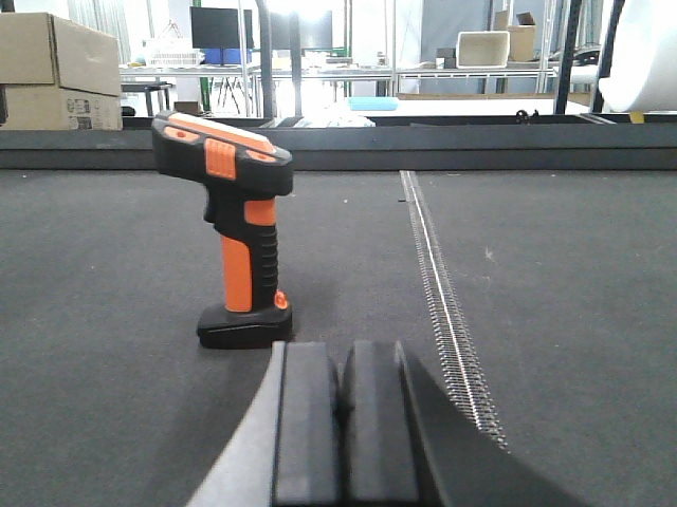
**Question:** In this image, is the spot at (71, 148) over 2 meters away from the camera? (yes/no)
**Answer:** No.

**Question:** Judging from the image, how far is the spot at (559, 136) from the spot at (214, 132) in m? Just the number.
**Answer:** 0.769

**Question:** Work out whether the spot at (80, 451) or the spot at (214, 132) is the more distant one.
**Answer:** spot at (214, 132)

